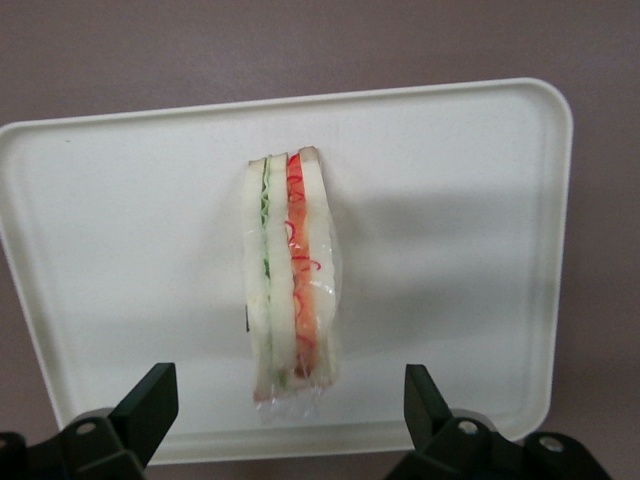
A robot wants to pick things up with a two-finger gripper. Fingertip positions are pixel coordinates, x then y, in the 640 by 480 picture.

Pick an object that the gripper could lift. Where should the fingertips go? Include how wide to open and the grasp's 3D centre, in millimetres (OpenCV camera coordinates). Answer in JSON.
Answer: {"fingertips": [[222, 312], [364, 293]], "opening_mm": 77, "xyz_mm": [-16, 31, 207]}

